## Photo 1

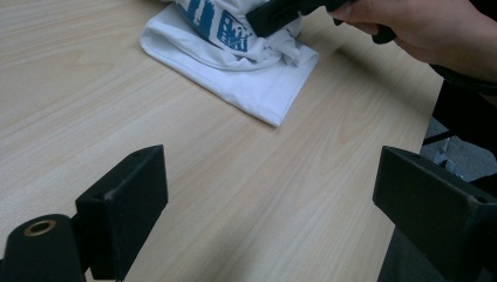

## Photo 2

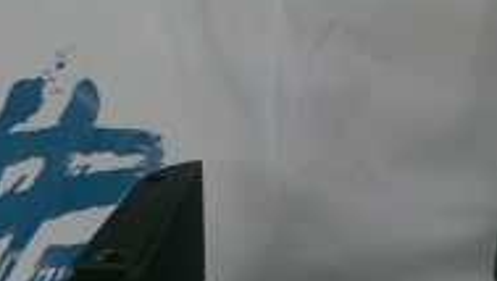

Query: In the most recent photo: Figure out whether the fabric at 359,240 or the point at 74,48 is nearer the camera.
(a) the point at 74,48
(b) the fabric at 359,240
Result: (b) the fabric at 359,240
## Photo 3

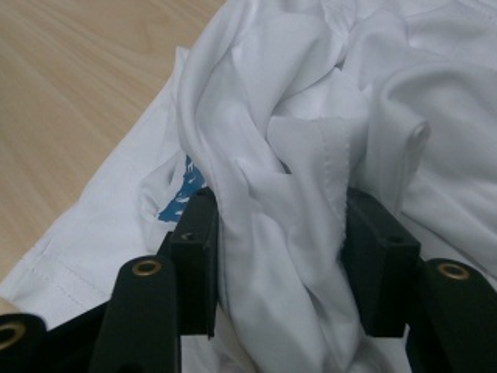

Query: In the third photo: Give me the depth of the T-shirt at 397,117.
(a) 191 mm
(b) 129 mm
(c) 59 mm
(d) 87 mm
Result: (d) 87 mm
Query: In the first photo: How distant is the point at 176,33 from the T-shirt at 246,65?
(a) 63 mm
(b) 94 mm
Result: (a) 63 mm
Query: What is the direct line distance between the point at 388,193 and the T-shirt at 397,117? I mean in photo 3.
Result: 20 mm.
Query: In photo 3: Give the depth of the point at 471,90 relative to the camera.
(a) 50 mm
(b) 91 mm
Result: (b) 91 mm
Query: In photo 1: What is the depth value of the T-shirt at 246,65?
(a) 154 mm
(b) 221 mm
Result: (b) 221 mm
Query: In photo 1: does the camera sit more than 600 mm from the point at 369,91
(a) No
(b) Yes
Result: (a) No
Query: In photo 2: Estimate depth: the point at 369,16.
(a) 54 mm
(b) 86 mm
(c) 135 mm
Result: (c) 135 mm
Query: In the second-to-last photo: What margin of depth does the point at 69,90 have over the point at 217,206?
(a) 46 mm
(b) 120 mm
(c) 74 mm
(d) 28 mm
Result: (d) 28 mm
